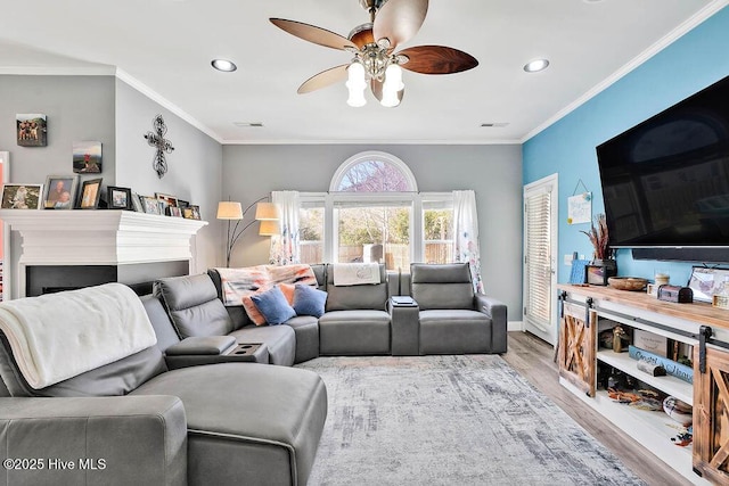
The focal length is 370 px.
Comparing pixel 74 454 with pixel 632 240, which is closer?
pixel 74 454

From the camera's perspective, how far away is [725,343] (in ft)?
5.34

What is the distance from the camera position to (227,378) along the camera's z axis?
193 centimetres

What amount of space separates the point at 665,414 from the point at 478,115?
9.93ft

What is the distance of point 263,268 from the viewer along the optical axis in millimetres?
4125

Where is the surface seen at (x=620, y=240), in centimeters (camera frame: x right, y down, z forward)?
(183, -2, 264)

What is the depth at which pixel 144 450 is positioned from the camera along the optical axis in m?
1.31

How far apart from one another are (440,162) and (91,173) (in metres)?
3.84

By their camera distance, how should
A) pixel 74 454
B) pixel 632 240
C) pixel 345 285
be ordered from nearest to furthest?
pixel 74 454 → pixel 632 240 → pixel 345 285

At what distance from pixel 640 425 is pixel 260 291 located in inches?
124

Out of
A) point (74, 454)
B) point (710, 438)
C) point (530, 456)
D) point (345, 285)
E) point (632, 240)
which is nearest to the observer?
point (74, 454)

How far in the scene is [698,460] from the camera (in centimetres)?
171

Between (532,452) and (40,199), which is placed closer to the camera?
(532,452)

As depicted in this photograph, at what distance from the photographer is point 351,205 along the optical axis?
4977mm

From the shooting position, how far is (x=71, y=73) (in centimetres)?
283

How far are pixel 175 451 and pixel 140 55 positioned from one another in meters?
2.62

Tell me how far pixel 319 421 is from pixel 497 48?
263cm

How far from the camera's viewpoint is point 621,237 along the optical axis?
262 centimetres

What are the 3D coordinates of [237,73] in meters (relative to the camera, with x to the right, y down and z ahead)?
(-1.01, -1.35, 2.93)

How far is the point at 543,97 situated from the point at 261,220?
342 cm

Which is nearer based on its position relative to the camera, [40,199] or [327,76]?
[327,76]

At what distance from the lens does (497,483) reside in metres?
1.81

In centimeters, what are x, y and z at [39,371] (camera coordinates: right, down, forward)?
(-130, 51, 147)
